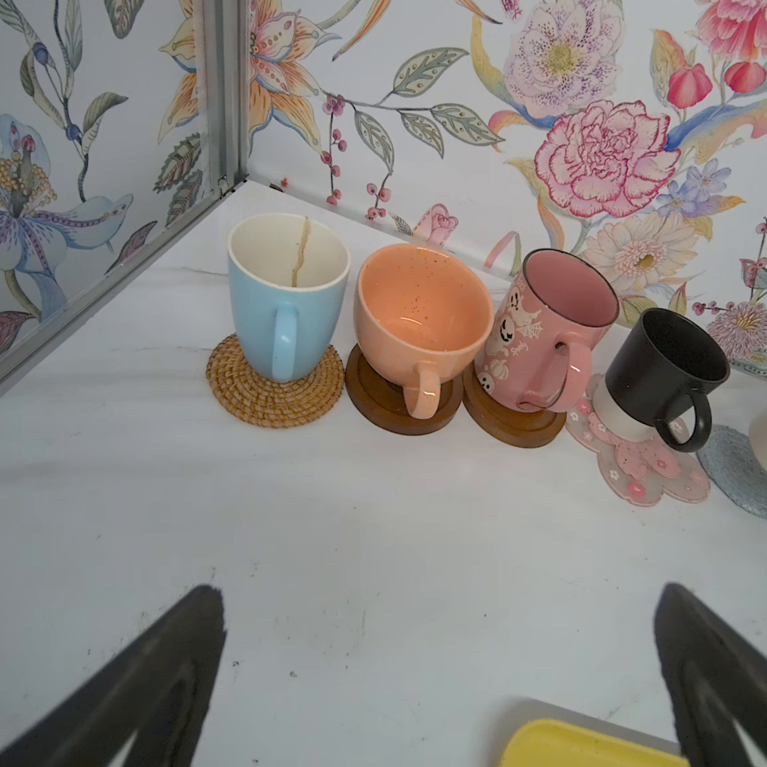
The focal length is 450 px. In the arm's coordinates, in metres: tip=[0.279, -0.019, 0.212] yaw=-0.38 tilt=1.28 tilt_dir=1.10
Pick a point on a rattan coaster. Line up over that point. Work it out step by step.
Rattan coaster: at (267, 404)
Spot straight below the gripper: (321, 758)
Offset right in the image ≈ -0.077 m
Offset up in the image ≈ 0.196 m
Image right, in the arm's axes = (cos(yaw), sin(yaw)) = (cos(-0.38), sin(-0.38)) = (0.929, -0.371)
Image up, in the arm's axes = (-sin(yaw), cos(yaw)) = (0.371, 0.929)
Move = offset right × image right + offset up × image up = -0.077 × (0.929, -0.371) + 0.196 × (0.371, 0.929) = (0.001, 0.211) m
Goal = tip + move = (0.279, -0.019) + (0.001, 0.211) = (0.280, 0.192) m
Length of the move = √(0.001² + 0.211²) = 0.211 m
Lined up before the move (within 0.02 m)? 0.211 ≥ 0.02, so no
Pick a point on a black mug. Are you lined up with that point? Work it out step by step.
Black mug: at (668, 367)
Spot straight below the gripper: (321, 758)
Offset right in the image ≈ 0.240 m
Offset up in the image ≈ 0.235 m
Image right, in the arm's axes = (cos(yaw), sin(yaw)) = (cos(-0.38), sin(-0.38)) = (0.929, -0.371)
Image up, in the arm's axes = (-sin(yaw), cos(yaw)) = (0.371, 0.929)
Move = offset right × image right + offset up × image up = 0.240 × (0.929, -0.371) + 0.235 × (0.371, 0.929) = (0.310, 0.129) m
Goal = tip + move = (0.279, -0.019) + (0.310, 0.129) = (0.589, 0.110) m
Length of the move = √(0.310² + 0.129²) = 0.336 m
Lined up (within 0.02 m)? 0.336 ≥ 0.02, so no
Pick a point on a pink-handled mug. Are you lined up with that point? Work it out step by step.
Pink-handled mug: at (549, 326)
Spot straight below the gripper: (321, 758)
Offset right in the image ≈ 0.119 m
Offset up in the image ≈ 0.230 m
Image right, in the arm's axes = (cos(yaw), sin(yaw)) = (cos(-0.38), sin(-0.38)) = (0.929, -0.371)
Image up, in the arm's axes = (-sin(yaw), cos(yaw)) = (0.371, 0.929)
Move = offset right × image right + offset up × image up = 0.119 × (0.929, -0.371) + 0.230 × (0.371, 0.929) = (0.196, 0.170) m
Goal = tip + move = (0.279, -0.019) + (0.196, 0.170) = (0.475, 0.151) m
Length of the move = √(0.196² + 0.170²) = 0.259 m
Lined up (within 0.02 m)? 0.259 ≥ 0.02, so no
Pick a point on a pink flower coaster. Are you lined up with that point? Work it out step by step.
Pink flower coaster: at (646, 470)
Spot straight below the gripper: (321, 758)
Offset right in the image ≈ 0.276 m
Offset up in the image ≈ 0.207 m
Image right, in the arm's axes = (cos(yaw), sin(yaw)) = (cos(-0.38), sin(-0.38)) = (0.929, -0.371)
Image up, in the arm's axes = (-sin(yaw), cos(yaw)) = (0.371, 0.929)
Move = offset right × image right + offset up × image up = 0.276 × (0.929, -0.371) + 0.207 × (0.371, 0.929) = (0.333, 0.090) m
Goal = tip + move = (0.279, -0.019) + (0.333, 0.090) = (0.612, 0.071) m
Length of the move = √(0.333² + 0.090²) = 0.345 m
Lined up (within 0.02 m)? 0.345 ≥ 0.02, so no
